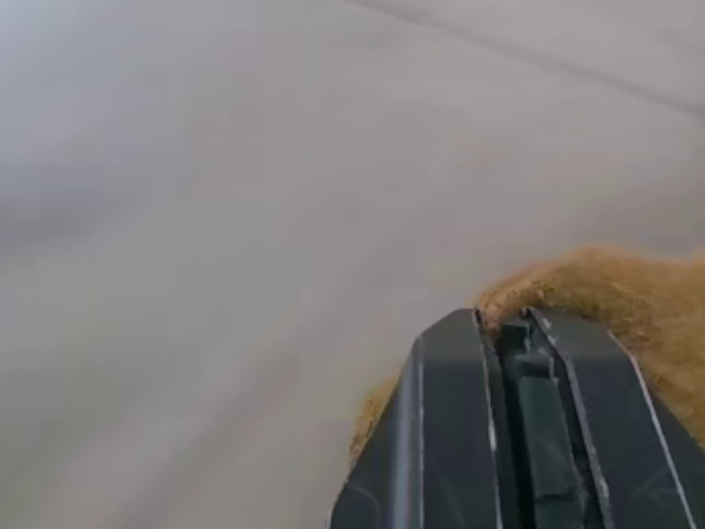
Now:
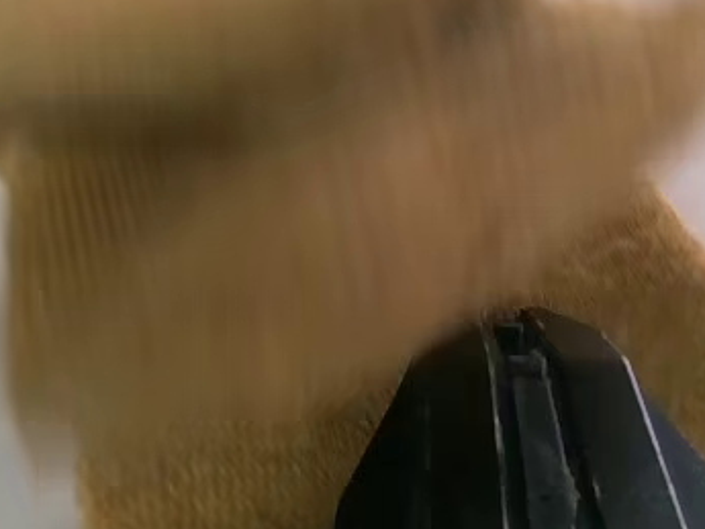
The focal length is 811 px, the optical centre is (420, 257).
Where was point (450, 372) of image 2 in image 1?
moved
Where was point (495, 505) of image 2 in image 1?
on the gripper
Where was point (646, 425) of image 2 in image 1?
on the gripper
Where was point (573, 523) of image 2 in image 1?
on the gripper
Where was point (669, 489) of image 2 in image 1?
on the gripper
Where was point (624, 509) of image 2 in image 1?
on the gripper
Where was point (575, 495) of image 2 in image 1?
on the gripper
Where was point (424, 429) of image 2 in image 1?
on the gripper
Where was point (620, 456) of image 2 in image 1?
on the gripper
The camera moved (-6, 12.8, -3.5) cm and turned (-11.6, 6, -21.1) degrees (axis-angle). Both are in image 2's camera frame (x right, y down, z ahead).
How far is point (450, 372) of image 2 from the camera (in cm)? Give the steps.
Match in image 1: it moved, so can't triangulate
Depth ≈ 7.5 cm
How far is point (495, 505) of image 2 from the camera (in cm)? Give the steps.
Match in image 1: it moves with the camera, so can't triangulate
Depth ≈ 6.3 cm
